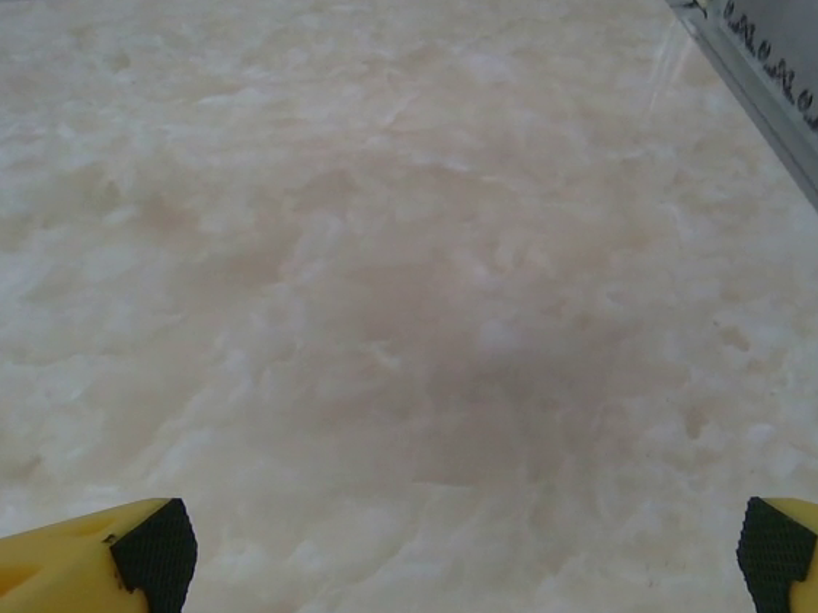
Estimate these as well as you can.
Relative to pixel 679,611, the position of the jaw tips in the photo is higher.
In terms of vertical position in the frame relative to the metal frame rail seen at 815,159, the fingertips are further down.
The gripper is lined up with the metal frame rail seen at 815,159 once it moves 22.6cm right and 0.2cm up.
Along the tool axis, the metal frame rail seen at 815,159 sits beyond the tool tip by 30.2cm.
